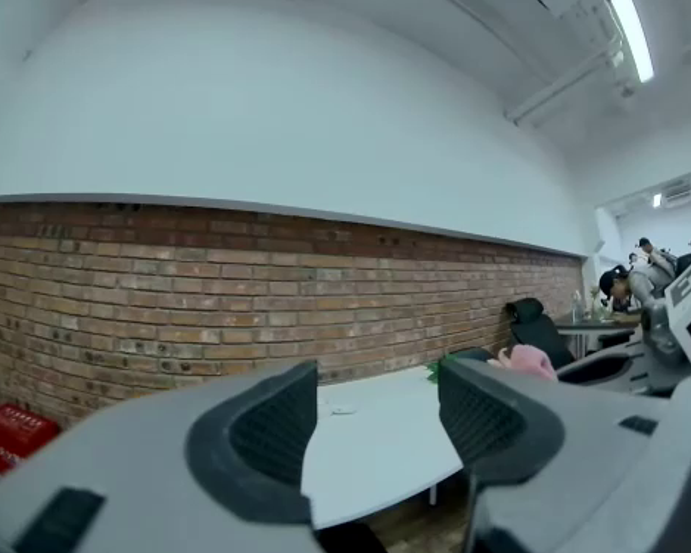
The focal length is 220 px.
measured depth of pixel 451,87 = 1.21 meters
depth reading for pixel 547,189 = 1.57 meters
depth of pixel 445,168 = 1.05 meters
